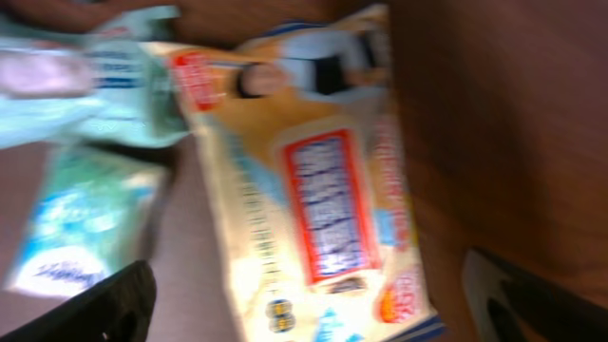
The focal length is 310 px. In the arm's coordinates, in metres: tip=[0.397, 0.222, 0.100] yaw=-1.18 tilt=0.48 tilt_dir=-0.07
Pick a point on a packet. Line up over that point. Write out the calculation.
Packet: pixel (85, 229)
Spot straight below the gripper: (272, 237)
Gap right in the image: about -0.089 m
Gap up in the image: about 0.005 m
Image right, in the arm's axes = (cos(yaw), sin(yaw)) = (cos(-1.18), sin(-1.18)) = (0.381, -0.925)
Image up, in the arm's axes = (-sin(yaw), cos(yaw)) = (0.925, 0.381)
Move = gap right * image right + gap up * image up = -0.089 * (0.381, -0.925) + 0.005 * (0.925, 0.381) = (-0.029, 0.084) m
Target = tip + move = (0.397, 0.222) + (-0.029, 0.084) = (0.368, 0.306) m
Length of the move = sqrt((-0.029)^2 + 0.084^2) = 0.089 m
Lined up before the move (within 0.02 m)? 0.089 >= 0.02, so no
